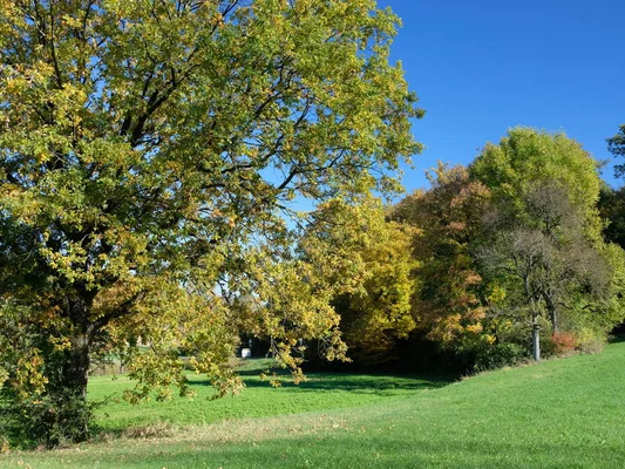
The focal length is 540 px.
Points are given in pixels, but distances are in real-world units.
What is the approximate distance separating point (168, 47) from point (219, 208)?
3921mm

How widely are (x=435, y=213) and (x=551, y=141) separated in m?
11.1

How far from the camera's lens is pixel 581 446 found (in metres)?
9.71

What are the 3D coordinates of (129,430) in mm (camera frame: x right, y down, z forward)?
(-5586, 5999, 16353)

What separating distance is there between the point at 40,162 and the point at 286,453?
7274mm

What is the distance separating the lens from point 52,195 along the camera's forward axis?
10.4m

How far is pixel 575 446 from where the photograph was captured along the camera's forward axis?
9731 mm

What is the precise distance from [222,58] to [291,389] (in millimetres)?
31412

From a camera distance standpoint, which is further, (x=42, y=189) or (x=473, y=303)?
(x=473, y=303)

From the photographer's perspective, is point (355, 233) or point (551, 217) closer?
point (355, 233)

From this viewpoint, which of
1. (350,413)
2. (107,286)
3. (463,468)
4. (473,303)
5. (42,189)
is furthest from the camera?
(473,303)

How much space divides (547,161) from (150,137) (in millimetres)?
32682

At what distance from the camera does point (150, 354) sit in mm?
12902

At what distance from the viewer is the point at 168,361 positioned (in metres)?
12.7

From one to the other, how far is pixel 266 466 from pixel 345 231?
735cm

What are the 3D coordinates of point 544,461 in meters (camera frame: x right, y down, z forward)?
(3.52, 3.44, 8.13)

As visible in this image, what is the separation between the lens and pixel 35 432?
14398 millimetres

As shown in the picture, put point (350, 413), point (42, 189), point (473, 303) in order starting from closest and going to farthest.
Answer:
point (42, 189) < point (350, 413) < point (473, 303)

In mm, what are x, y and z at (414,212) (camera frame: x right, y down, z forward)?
(8025, -1705, 42133)

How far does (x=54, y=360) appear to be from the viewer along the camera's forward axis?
1517cm

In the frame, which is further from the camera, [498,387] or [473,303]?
[473,303]

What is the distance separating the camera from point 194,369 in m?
12.9

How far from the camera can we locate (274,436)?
42.7 ft
